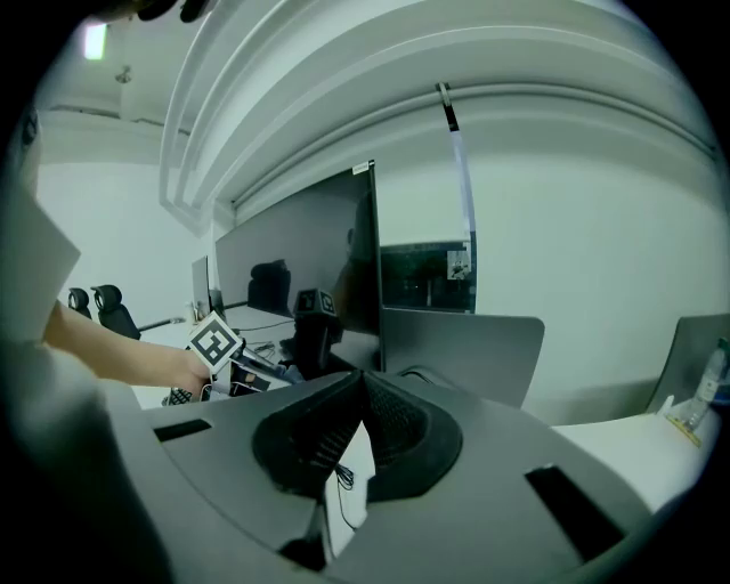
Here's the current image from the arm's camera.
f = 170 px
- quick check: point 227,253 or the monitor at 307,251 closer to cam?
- the monitor at 307,251
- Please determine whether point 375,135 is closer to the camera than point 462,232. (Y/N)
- N
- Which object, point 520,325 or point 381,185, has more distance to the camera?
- point 381,185
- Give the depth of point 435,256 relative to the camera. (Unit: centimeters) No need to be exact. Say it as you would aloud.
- fifty-five centimetres
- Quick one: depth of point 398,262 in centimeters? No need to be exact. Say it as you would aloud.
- sixty-two centimetres
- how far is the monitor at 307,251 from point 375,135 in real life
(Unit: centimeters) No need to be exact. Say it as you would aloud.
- seventy-one centimetres
